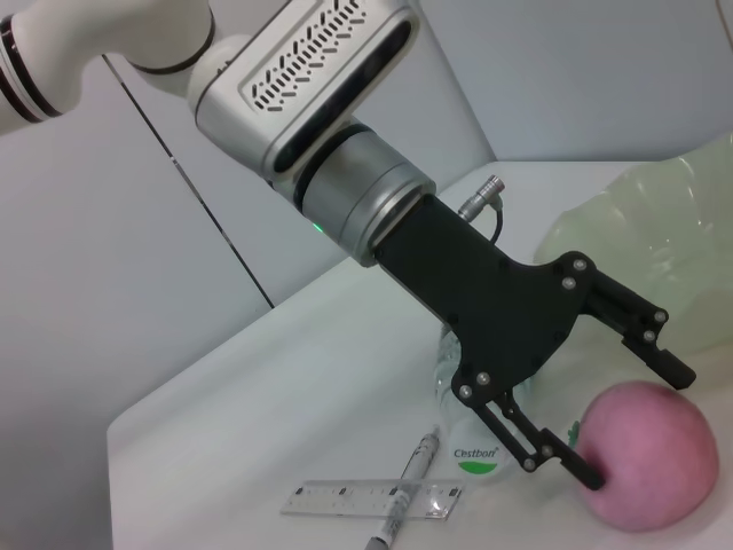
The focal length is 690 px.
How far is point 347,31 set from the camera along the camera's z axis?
1.025 ft

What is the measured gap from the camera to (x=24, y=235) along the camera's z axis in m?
0.77

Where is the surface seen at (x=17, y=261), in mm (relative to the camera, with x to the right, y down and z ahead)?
(-395, -16, 776)

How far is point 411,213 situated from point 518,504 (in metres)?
0.17

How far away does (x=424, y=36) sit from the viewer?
2.940 ft

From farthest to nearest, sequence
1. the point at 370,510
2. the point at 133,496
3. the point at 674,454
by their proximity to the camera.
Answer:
the point at 133,496 > the point at 370,510 > the point at 674,454

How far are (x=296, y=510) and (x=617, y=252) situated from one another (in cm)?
28.7

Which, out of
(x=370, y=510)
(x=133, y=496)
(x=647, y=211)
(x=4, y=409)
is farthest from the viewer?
(x=4, y=409)

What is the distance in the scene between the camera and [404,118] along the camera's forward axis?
0.91m

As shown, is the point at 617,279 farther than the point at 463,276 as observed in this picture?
Yes

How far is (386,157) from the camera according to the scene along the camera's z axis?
0.34m

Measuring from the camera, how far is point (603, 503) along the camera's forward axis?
32.1 cm

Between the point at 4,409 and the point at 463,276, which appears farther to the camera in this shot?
the point at 4,409

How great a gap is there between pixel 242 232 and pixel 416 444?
1.533ft

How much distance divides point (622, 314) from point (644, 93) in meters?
0.41

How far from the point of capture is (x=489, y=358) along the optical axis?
0.32 m

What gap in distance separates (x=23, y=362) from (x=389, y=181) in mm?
635

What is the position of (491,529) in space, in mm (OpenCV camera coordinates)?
(63, 137, 377)

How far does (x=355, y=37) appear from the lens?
1.024 feet

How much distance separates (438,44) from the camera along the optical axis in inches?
35.52

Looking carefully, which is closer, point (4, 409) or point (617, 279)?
point (617, 279)

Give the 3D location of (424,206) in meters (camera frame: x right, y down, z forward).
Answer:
(0.024, -0.033, 0.333)

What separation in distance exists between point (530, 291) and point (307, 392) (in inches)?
13.92
